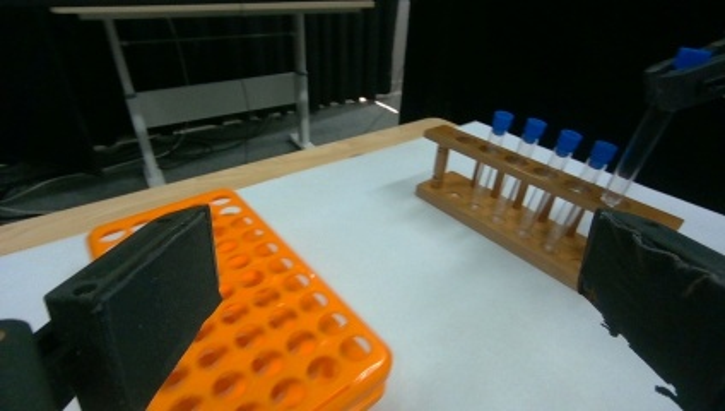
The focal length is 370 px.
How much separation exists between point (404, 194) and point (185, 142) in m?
1.859

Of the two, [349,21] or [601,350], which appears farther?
[349,21]

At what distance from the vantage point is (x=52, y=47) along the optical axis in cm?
121.2

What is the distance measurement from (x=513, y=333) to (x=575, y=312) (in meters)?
0.065

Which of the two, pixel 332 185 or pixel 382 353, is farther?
pixel 332 185

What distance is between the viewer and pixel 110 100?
5.962 ft

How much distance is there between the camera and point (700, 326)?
0.060 meters

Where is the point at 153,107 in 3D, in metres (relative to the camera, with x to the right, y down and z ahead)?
(-0.873, -0.413, 1.538)

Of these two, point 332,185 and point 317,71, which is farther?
point 317,71

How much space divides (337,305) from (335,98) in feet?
7.963

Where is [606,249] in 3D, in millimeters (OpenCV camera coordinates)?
(52, 9, 79)

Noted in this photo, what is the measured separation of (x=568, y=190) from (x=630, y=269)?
0.892 feet

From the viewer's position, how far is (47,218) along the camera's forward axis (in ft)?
1.382

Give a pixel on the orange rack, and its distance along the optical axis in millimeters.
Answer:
[255, 300], 251 millimeters

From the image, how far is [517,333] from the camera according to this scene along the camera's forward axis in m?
0.293

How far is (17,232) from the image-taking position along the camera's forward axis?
0.399 m

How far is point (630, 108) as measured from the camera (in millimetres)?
901

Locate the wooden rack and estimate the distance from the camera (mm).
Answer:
(512, 235), 376 mm

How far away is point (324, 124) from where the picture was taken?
2285 mm
